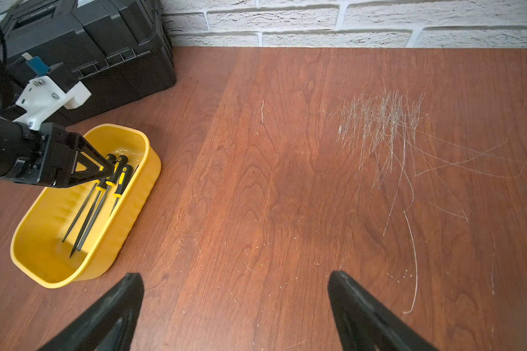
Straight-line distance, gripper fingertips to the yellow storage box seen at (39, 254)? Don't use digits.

forty centimetres

